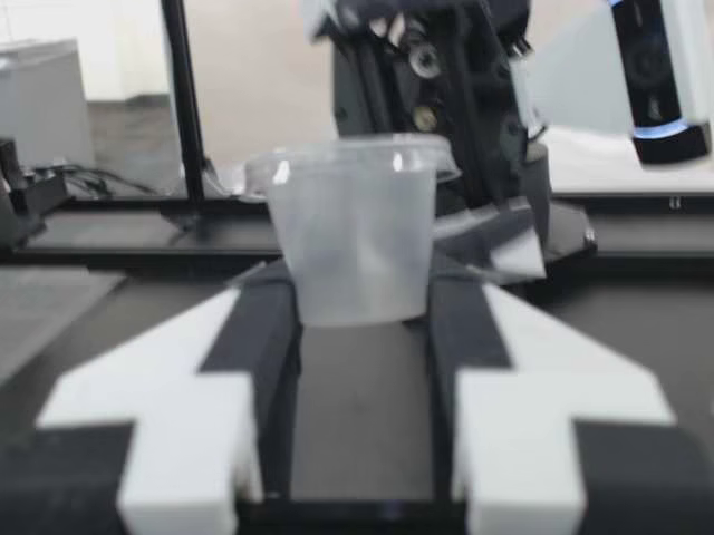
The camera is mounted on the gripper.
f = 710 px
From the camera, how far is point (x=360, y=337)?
19.9 in
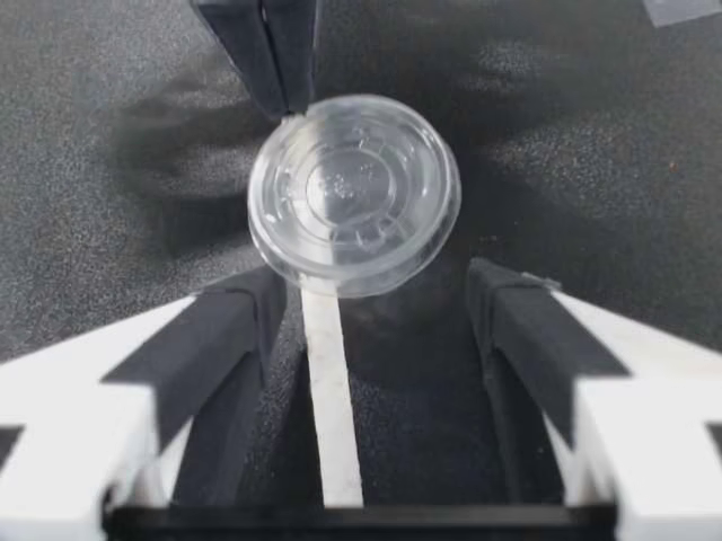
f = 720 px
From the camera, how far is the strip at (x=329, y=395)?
6.3 in
